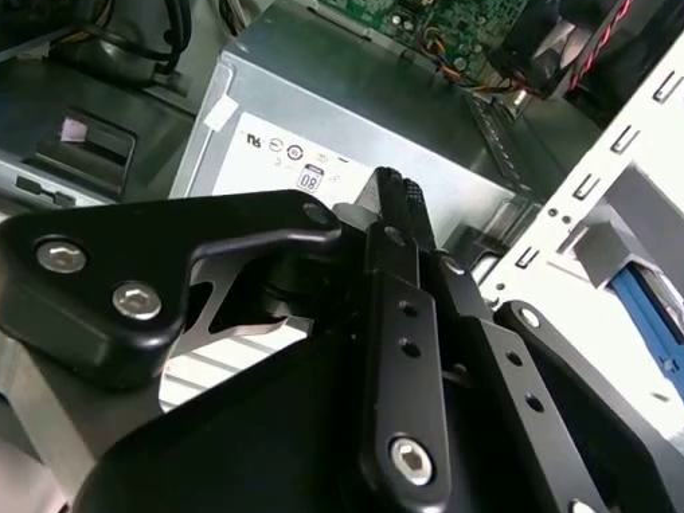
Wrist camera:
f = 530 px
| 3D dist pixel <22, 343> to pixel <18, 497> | 386 mm. |
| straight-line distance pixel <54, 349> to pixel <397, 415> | 45 mm. |
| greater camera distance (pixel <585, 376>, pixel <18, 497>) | Pixel <18, 497>. |
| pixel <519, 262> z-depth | 223 mm. |
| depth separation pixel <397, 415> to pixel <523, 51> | 179 mm. |
